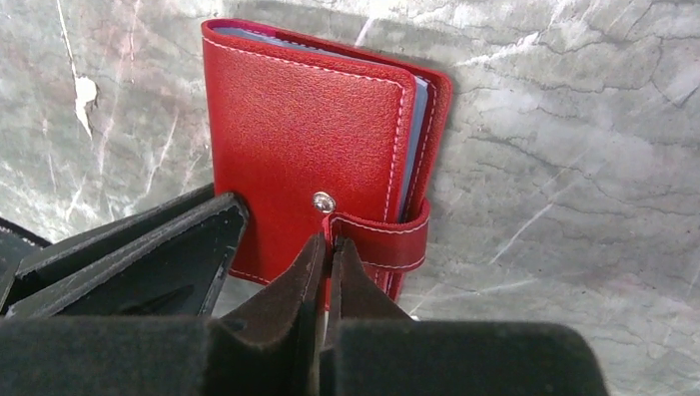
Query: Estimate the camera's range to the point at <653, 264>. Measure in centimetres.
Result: Around 12.8 cm.
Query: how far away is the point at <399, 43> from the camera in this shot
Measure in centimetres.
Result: Around 12.4 cm.
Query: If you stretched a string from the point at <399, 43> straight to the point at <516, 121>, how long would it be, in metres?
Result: Around 0.040 m.
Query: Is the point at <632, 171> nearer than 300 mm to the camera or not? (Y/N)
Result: Y.
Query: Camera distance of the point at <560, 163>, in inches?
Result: Around 4.9 in.
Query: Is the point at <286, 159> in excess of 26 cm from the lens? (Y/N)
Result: N.
